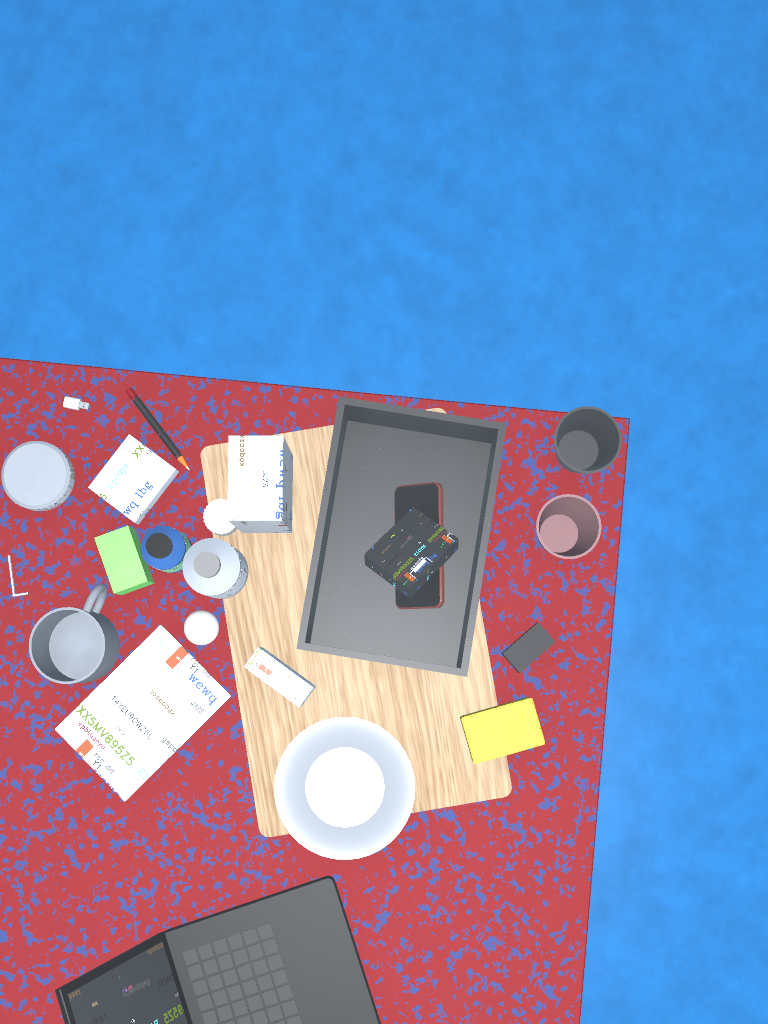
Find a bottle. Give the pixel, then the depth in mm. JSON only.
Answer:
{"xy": [165, 548], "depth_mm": 1705}

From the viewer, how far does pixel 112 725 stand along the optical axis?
5.850 feet

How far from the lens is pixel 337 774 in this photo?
178.1 centimetres

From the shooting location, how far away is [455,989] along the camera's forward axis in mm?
1760

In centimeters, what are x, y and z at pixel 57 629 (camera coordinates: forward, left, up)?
(180.0, 40.5, -14.6)

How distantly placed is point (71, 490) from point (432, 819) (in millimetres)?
606

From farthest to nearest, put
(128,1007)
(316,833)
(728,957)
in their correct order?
(728,957), (316,833), (128,1007)

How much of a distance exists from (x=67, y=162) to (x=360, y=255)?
1.959 feet

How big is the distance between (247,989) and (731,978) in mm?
1245

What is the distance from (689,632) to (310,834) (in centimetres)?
117.4

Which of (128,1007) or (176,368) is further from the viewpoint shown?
(176,368)

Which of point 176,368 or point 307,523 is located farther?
point 176,368

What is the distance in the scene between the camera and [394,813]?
1.77 m

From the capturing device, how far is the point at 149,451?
1.80 metres

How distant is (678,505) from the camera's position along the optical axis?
9.006 feet

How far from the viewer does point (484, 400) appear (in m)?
2.77

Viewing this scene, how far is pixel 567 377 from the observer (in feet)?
9.09

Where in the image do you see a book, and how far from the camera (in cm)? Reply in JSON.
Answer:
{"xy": [142, 712], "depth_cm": 178.4}

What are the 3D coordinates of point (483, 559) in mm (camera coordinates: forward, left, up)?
(1691, -116, -55)
